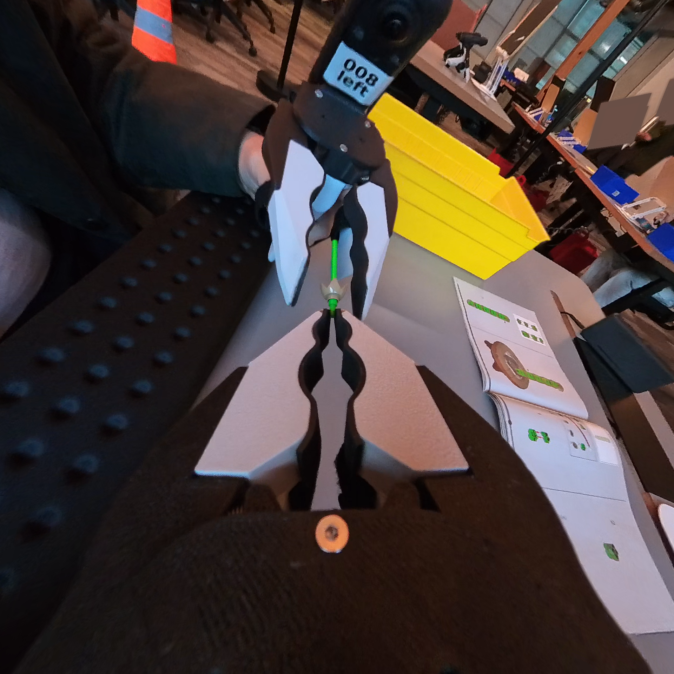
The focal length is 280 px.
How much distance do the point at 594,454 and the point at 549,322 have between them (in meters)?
0.252

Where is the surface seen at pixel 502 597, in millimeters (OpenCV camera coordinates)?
(25, 40, 43)

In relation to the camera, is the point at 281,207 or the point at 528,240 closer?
the point at 281,207

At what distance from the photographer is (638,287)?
1.910m

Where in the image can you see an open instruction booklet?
[529, 364]

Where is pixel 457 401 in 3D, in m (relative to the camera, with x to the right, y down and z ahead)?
(0.035, 0.019, 0.082)

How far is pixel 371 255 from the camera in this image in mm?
181

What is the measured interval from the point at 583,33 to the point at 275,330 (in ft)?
27.560

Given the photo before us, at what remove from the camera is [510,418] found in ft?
0.952

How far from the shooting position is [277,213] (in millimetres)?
159

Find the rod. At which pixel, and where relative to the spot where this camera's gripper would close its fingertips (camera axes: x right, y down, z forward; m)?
[334,262], offset (0.000, -0.030, 0.012)

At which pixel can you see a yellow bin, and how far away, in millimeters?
[456,204], 378 millimeters

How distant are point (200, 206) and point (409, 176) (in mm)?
254

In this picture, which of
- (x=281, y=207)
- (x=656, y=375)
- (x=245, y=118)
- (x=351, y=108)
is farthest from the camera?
(x=656, y=375)

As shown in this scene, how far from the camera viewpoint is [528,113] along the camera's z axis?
11.442 ft

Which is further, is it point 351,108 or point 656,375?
point 656,375

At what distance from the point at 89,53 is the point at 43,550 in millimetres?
359

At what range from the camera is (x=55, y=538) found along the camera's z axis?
0.389 ft

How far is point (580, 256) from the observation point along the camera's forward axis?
2871 millimetres

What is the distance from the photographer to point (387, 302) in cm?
33.6
